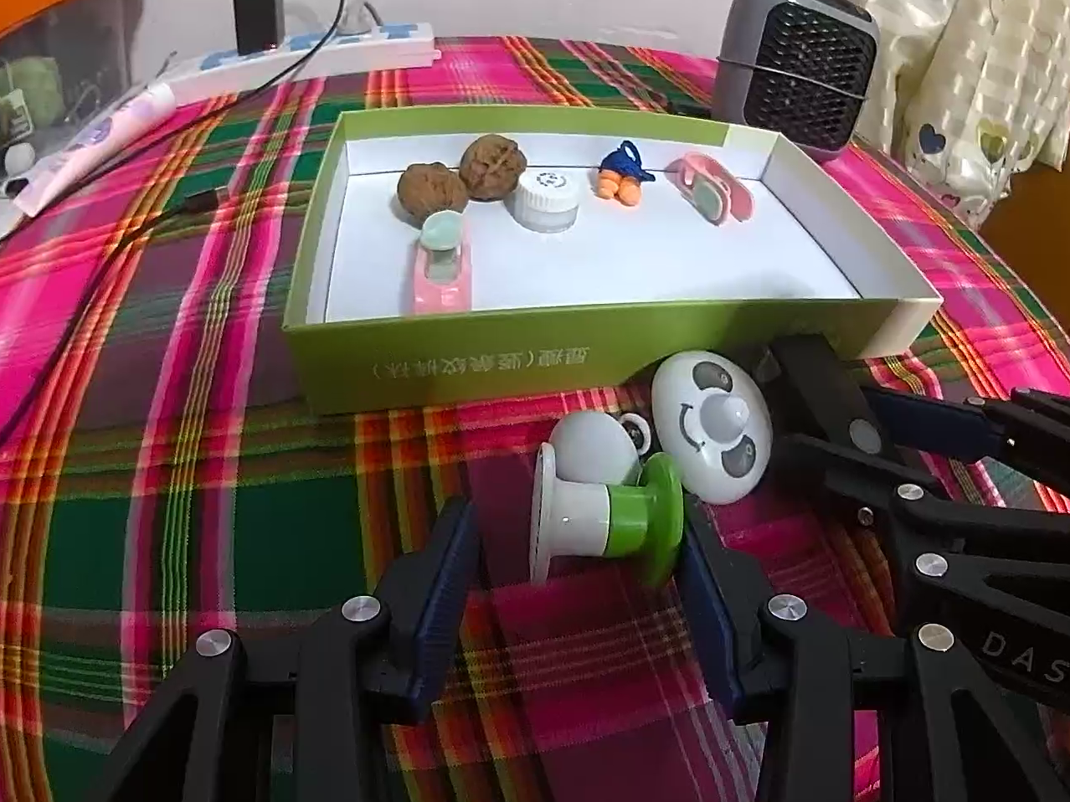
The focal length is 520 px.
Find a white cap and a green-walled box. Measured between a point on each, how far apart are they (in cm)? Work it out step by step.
White cap: at (546, 199), depth ≈ 19.8 cm
Green-walled box: at (578, 309), depth ≈ 13.1 cm
Offset across the image ≈ 5.5 cm
Depth offset = 19.8 − 13.1 = 6.7 cm
Distance = √(offset across the image² + depth offset²) = √(5.5² + 6.7²) = 8.7 cm
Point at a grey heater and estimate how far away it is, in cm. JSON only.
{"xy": [797, 48], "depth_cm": 26.3}
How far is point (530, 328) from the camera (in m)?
0.131
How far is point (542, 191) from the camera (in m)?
0.199
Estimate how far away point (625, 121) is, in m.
0.239
